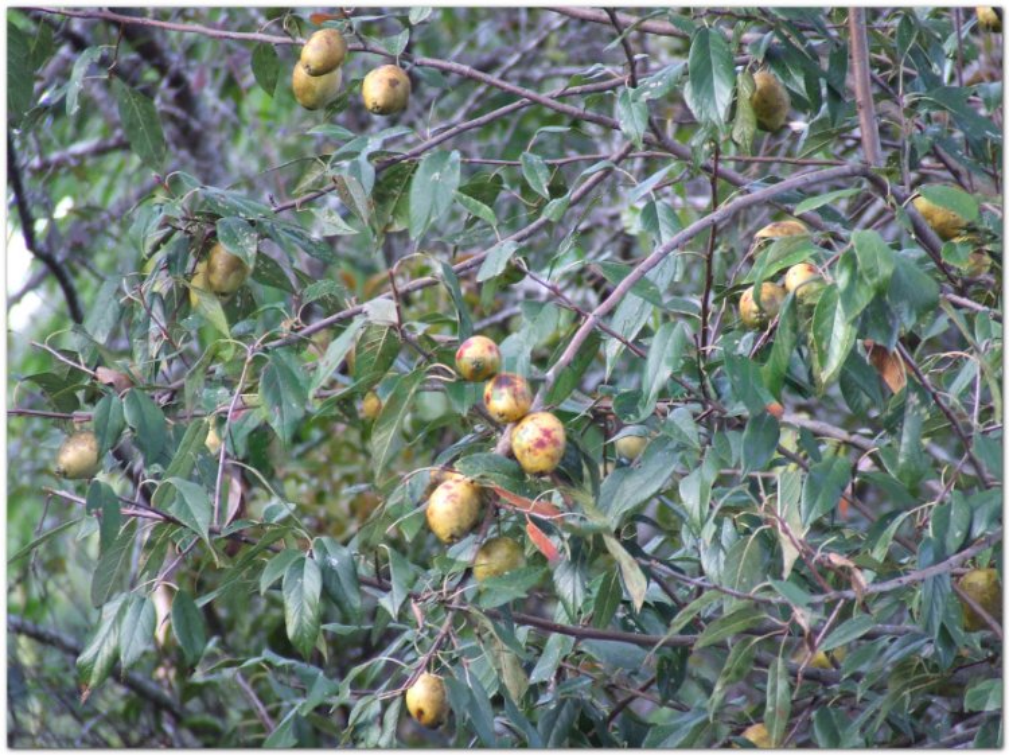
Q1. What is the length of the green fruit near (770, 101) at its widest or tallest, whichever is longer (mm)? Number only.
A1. 41

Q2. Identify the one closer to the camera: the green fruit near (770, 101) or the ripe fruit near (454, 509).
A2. ripe fruit

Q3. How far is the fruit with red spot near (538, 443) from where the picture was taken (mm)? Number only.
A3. 957

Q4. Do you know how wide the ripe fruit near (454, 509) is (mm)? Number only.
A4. 36

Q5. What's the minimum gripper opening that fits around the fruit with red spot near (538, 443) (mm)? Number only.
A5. 33

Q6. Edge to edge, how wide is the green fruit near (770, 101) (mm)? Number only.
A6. 27

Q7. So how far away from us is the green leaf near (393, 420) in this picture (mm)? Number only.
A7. 1036

